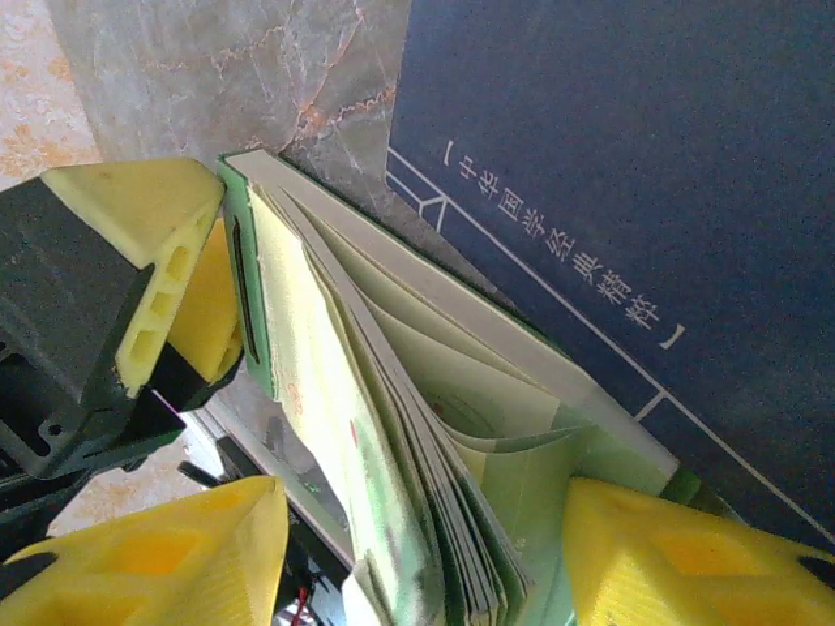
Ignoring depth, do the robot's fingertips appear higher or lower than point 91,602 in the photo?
higher
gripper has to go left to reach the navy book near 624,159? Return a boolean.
false
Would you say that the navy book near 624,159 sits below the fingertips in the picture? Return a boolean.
false
